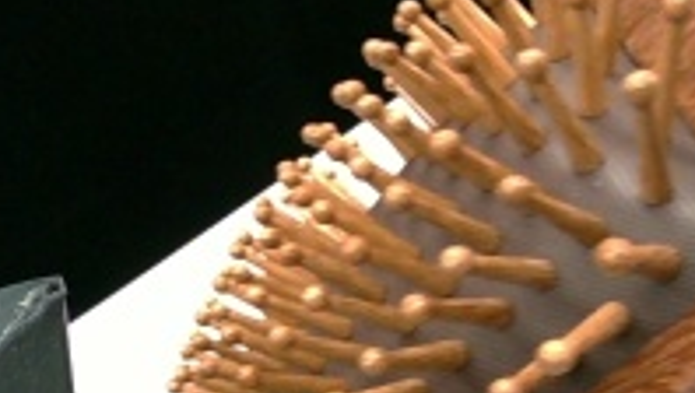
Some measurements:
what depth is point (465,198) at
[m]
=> 0.10 meters
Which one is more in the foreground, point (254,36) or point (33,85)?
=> point (33,85)
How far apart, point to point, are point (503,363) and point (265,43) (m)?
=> 1.49 meters
